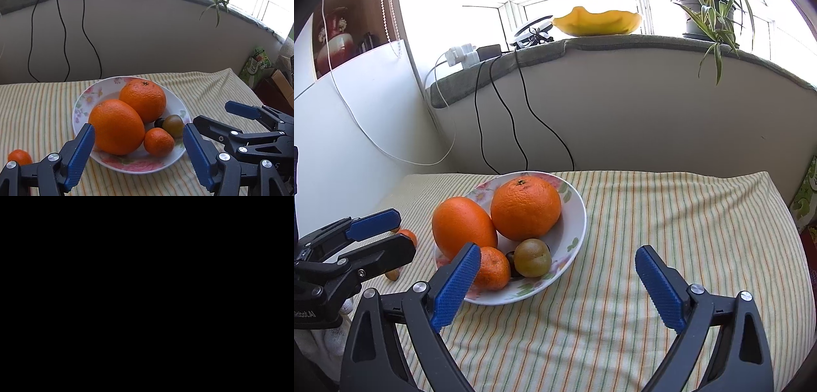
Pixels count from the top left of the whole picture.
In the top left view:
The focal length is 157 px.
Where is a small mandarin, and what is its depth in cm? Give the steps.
Pixel: (159, 142)
Edge pixels: (147, 152), (167, 132)
Span in pixels = √((167 - 147)² + (152 - 132)²) = 28 px
True span ≈ 3.3 cm
Distance from the camera = focal length × true span / span in pixels = 157 × 3.3 / 28 = 18.5 cm
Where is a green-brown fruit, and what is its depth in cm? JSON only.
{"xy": [174, 125], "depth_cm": 20.3}
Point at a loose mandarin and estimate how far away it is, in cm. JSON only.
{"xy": [19, 157], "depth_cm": 13.4}
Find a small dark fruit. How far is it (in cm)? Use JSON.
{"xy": [159, 123], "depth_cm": 22.5}
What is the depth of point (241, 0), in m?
1.280
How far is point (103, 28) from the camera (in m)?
0.408
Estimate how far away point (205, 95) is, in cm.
33.9
